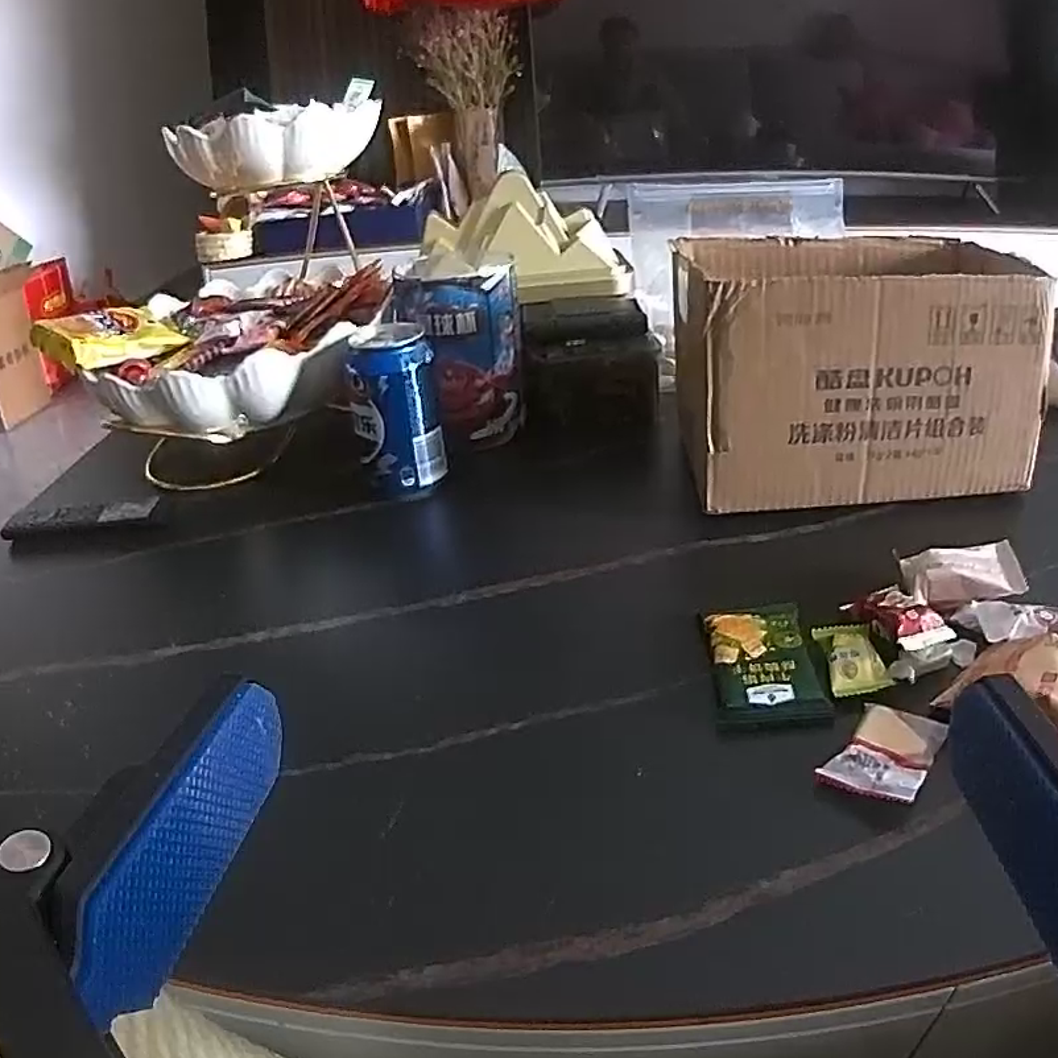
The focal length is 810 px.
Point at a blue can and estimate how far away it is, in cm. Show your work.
Location: (393, 359)
Edge pixels: (353, 415), (437, 404)
Apparent size = √((437 − 353)² + (415 − 404)²) = 85 px
Actual size ≈ 5.7 cm
Distance = focal length × actual size ÷ apparent size = 810 × 5.7 ÷ 85 = 54.3 cm
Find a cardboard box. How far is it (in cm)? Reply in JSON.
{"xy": [839, 371], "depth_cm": 46.8}
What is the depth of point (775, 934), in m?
0.248
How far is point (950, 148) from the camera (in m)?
1.794
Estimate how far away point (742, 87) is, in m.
1.732
